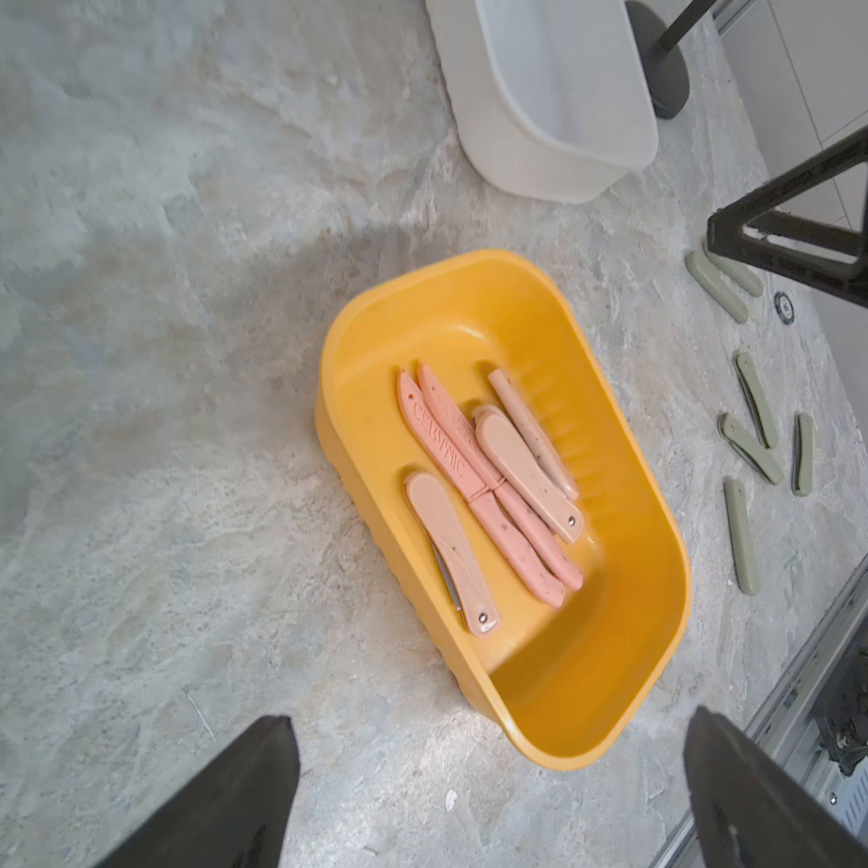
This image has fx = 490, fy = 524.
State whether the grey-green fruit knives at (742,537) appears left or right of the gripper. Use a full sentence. To grasp the grey-green fruit knives at (742,537), the jaws have to slide right.
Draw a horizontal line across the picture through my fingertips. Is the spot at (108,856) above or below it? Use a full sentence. In the picture, the spot at (108,856) is below the fingertips.
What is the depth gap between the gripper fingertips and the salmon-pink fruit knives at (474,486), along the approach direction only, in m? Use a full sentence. For the fingertips to be even with the salmon-pink fruit knives at (474,486), the arm must advance 0.189 m.
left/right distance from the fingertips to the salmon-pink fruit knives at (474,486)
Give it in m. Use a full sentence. Lining my fingers up with the salmon-pink fruit knives at (474,486) takes a sideways move of 0.015 m to the left.
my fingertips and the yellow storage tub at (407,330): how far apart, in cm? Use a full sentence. The straight-line distance between the gripper tips and the yellow storage tub at (407,330) is 22.7 cm.
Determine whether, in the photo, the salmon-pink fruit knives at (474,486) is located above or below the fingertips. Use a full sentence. In the photo, the salmon-pink fruit knives at (474,486) is above the fingertips.
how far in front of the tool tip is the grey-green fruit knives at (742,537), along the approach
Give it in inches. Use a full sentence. The gripper's remaining advance to be level with the grey-green fruit knives at (742,537) is 11.6 in.
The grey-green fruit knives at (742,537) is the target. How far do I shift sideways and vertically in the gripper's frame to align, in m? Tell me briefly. Go 0.219 m to the right and 0.177 m down.
